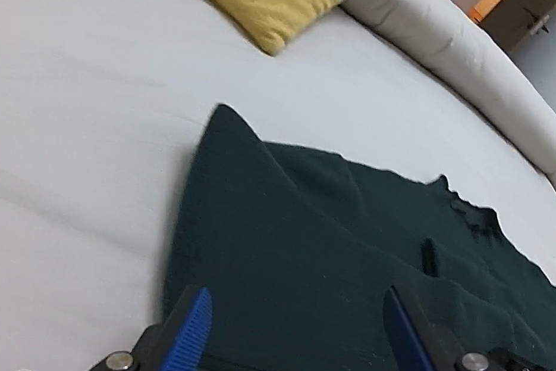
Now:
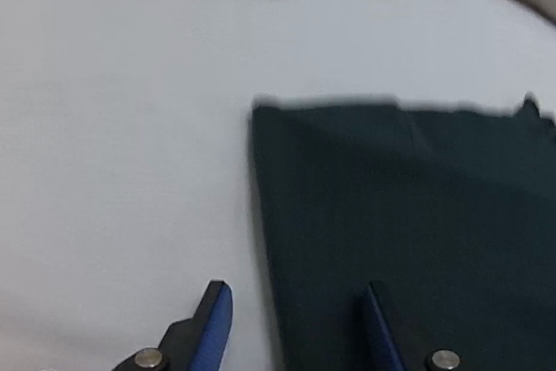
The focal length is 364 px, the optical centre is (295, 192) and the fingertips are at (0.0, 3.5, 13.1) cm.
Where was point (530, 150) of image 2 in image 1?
[433, 212]
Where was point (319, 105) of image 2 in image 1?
[276, 142]
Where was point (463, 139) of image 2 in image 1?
[383, 190]
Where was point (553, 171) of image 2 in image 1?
[449, 231]
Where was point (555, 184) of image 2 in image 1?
[447, 236]
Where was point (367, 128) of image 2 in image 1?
[309, 161]
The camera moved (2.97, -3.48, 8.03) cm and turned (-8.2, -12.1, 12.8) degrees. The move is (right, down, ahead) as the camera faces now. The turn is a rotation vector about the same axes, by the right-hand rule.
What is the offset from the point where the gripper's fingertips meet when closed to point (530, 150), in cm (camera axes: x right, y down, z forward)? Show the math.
Match in image 1: (433, 212)
Lens distortion: too large to triangulate
Depth ≈ 21.6 cm
Right of the camera ≈ 16.4 cm
Down from the camera ≈ -2.9 cm
From the fingertips = (right, down, depth) − fingertips = (16.4, -2.9, 21.6) − (0.0, 3.5, 13.1) = (16.4, -6.4, 8.5) cm
Between the fingers? no
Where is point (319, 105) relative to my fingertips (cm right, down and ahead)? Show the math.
Match in image 1: (276, 142)
Lens distortion: small
Without the rotation = (276, 142) rotated by (8.2, 12.1, -12.8) degrees = (336, 84)
Shift in y = 84 − 105 = -21 px
Pixels from centre = 84 − 192 = -108 px
Depth = (focal length × move down − pixels from centre × move ahead) ÷ shift = (364 × (-3.48) − (-108) × 8.03) ÷ (-21) = (-1266.72 − (-867.24)) ÷ (-21) = -399.48 ÷ (-21) = 19.0 cm
Right of the camera = (x − centre x) × depth ÷ focal length = (319 − 295) × 19.0 ÷ 364 = 1.3 cm
Down from the camera = (y − centre y) × depth ÷ focal length = (105 − 192) × 19.0 ÷ 364 = -4.5 cm
From the fingertips = (right, down, depth) − fingertips = (1.3, -4.5, 19.0) − (0.0, 3.5, 13.1) = (1.3, -8.0, 5.9) cm
Between the fingers? no
